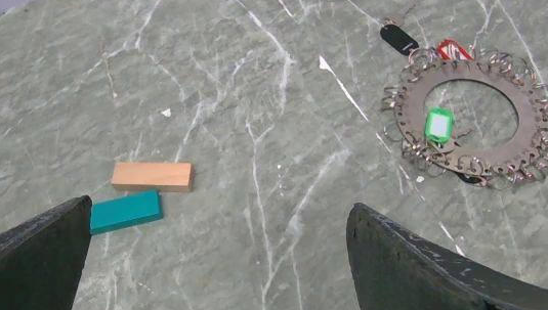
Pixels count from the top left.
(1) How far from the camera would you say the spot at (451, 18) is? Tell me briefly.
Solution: The distance between the lens and the spot at (451, 18) is 51.7 centimeters.
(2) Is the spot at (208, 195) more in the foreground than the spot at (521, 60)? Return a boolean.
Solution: true
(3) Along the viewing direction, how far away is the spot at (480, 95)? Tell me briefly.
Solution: The camera sees the spot at (480, 95) at a depth of 45.9 centimeters.
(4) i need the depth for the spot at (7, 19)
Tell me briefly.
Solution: The depth of the spot at (7, 19) is 55.4 centimeters.
